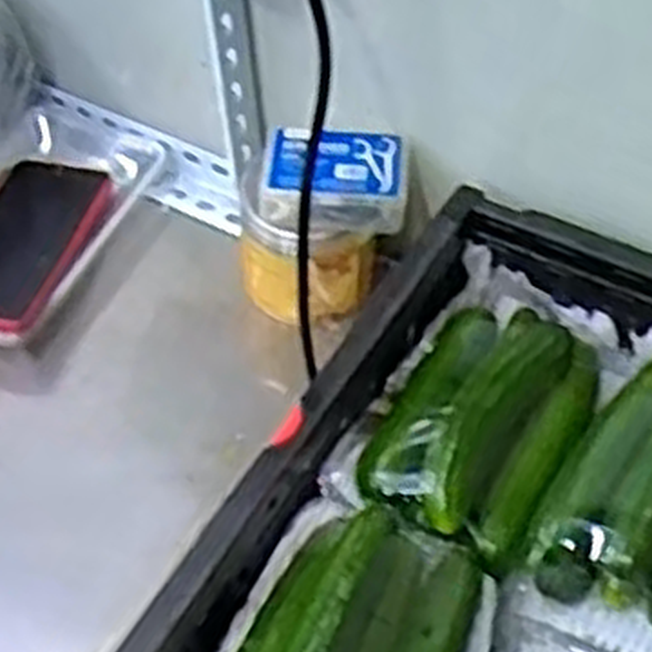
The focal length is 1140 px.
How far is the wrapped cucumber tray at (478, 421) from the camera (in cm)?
61.3
